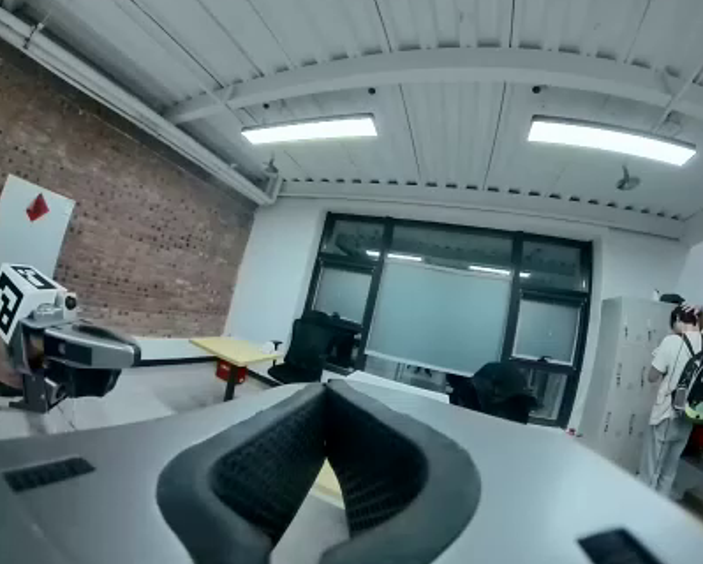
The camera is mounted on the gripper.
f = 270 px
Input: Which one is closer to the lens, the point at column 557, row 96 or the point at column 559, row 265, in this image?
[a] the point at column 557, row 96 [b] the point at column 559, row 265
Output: a
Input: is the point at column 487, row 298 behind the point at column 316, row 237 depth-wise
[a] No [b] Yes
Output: a
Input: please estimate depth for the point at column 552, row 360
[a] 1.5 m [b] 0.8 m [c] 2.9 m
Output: c
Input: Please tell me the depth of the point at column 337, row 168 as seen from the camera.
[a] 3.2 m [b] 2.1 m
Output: a
